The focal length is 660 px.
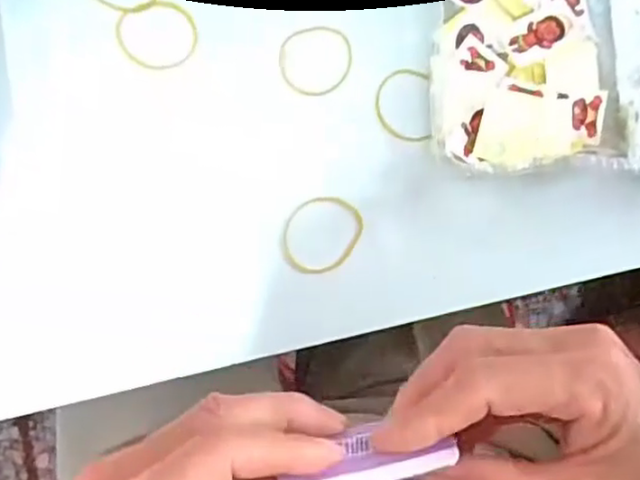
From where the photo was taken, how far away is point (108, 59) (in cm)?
37.4

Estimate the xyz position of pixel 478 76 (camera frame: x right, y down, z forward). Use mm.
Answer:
(90, -93, 375)

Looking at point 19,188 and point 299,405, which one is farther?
point 19,188

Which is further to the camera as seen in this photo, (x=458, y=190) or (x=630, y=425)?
(x=458, y=190)

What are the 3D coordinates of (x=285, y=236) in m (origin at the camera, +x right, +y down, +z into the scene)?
(-0.019, -0.002, 0.371)

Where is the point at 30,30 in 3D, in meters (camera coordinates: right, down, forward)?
(-0.165, -0.119, 0.370)

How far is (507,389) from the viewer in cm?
22.5

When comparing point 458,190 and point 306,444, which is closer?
point 306,444

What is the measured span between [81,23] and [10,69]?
0.158 ft

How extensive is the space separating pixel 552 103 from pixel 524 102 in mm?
17

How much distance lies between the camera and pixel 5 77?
36.8 cm

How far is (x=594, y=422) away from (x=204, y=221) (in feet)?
0.775

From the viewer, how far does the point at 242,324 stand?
0.377 metres

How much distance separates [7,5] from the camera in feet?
1.212

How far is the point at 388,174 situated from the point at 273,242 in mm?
78

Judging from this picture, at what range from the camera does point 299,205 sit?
1.233ft

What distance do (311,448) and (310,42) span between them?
0.791ft

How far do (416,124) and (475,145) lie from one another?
0.036m

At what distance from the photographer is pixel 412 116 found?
14.93 inches

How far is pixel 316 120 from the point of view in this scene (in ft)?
1.263

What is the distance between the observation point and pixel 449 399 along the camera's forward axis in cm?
22.9
